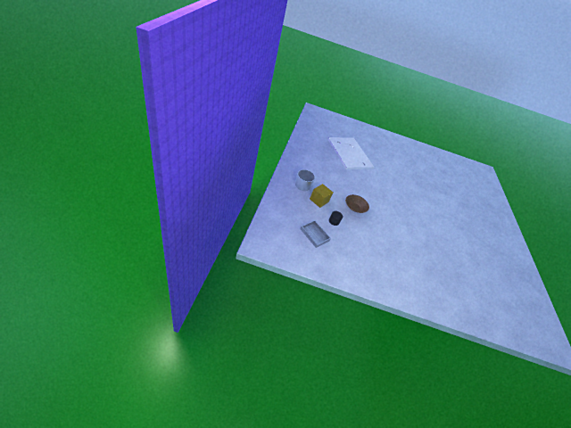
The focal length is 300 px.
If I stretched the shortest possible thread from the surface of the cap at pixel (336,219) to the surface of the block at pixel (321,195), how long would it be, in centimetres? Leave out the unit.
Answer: 5
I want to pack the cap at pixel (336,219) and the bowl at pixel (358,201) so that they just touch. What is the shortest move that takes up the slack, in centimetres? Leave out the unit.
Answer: 6
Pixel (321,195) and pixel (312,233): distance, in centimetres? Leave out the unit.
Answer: 14
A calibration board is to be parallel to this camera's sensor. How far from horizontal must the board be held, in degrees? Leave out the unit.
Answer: 44
